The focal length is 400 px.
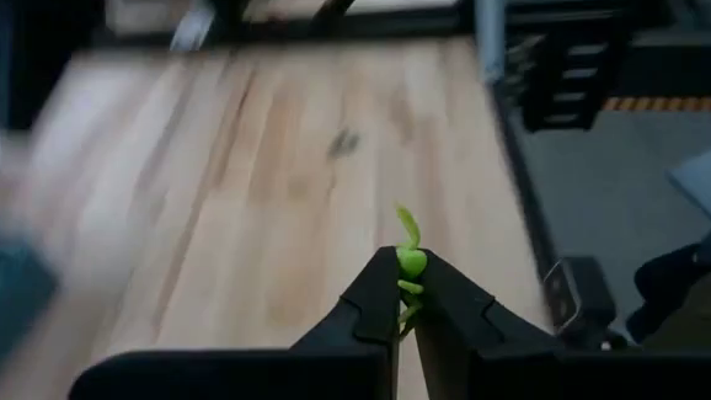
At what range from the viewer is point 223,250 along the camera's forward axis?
379mm

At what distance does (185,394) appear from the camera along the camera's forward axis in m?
0.036

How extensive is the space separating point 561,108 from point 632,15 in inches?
6.20

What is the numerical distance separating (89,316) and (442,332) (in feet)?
1.235

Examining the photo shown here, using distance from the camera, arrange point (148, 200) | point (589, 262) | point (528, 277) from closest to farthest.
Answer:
point (589, 262)
point (528, 277)
point (148, 200)

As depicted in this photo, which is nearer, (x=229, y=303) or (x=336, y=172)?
(x=229, y=303)

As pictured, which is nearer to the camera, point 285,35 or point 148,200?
point 148,200

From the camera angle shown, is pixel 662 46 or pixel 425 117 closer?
pixel 425 117

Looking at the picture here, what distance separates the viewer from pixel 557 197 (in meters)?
0.405

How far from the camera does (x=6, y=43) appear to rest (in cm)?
17.7

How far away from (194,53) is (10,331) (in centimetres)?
43.0

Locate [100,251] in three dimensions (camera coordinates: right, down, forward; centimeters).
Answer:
(-24.6, 5.0, 39.1)

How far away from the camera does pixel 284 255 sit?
369mm

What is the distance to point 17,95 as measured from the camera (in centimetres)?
18.2

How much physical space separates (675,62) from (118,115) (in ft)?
7.520

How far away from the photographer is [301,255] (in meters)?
0.368

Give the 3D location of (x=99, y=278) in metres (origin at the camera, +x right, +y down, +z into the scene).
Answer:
(-0.235, 0.072, 0.372)

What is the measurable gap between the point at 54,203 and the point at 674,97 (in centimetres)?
213.9

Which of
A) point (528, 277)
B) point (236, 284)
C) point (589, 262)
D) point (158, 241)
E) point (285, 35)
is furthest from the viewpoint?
point (285, 35)

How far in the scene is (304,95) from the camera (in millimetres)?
517

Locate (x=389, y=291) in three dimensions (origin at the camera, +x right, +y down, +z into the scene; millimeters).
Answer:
(7, 18, 79)

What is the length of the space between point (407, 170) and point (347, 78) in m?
0.185

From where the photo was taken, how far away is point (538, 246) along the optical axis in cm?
34.7
